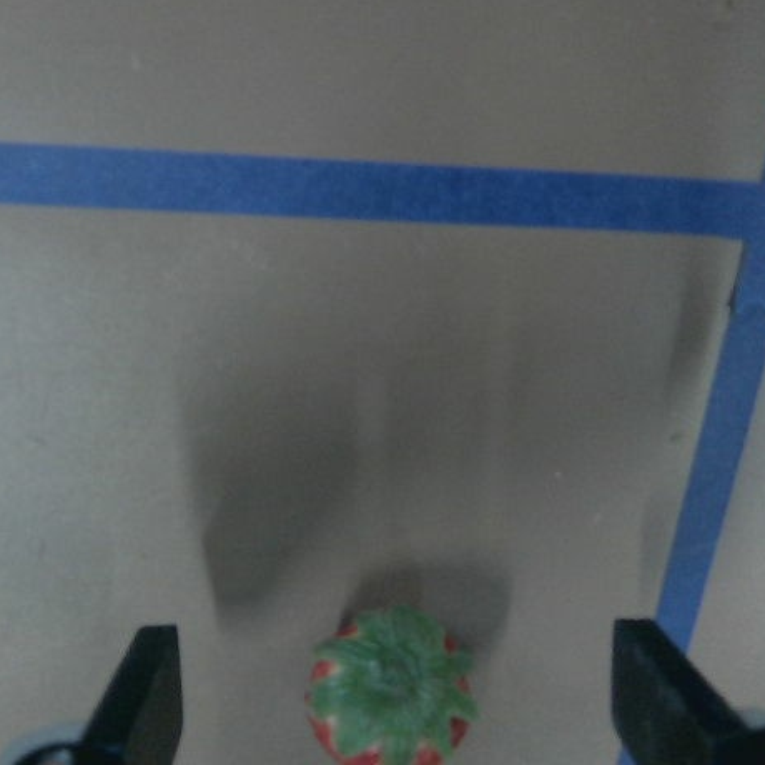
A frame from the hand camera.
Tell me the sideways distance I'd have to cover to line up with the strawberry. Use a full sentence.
I need to move sideways to line up with the strawberry, and the move is 0.2 cm left.

